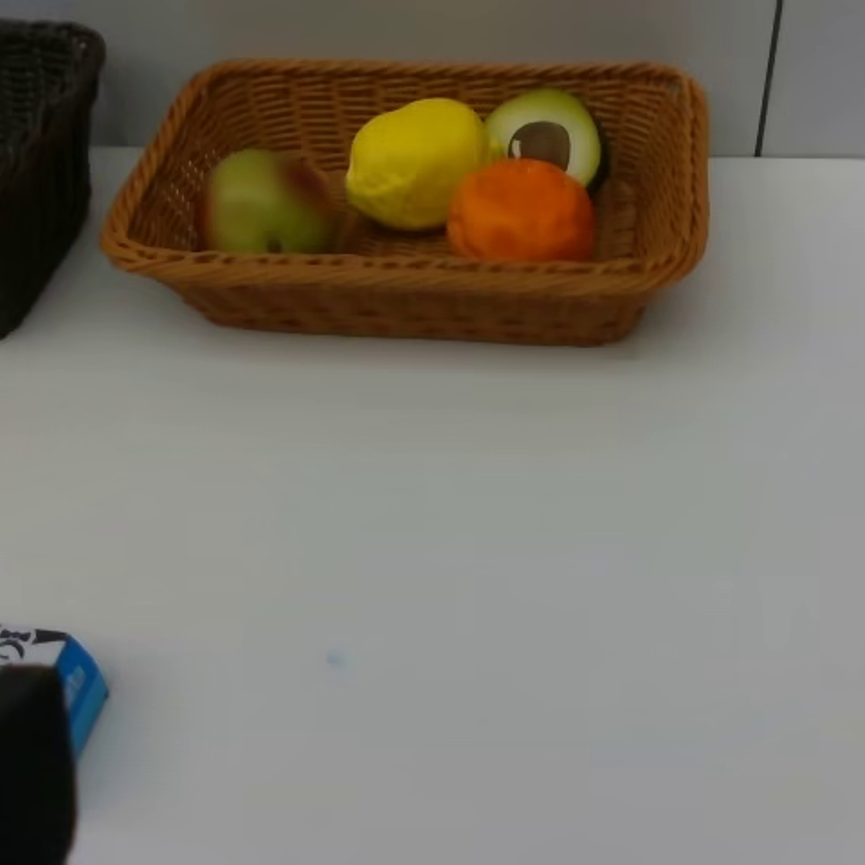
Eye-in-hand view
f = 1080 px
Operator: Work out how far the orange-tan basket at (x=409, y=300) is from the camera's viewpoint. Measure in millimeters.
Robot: ~526 mm
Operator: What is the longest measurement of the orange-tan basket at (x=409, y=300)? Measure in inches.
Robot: ~11.6 in
